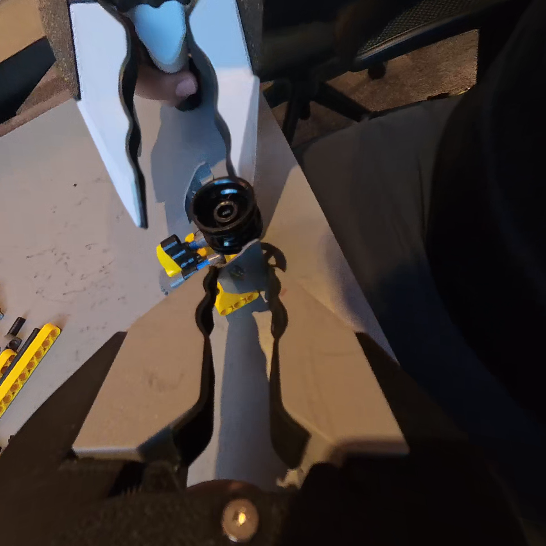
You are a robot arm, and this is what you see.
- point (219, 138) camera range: 24.4 centimeters
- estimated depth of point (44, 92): 39.4 centimeters
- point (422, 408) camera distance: 7.3 centimeters
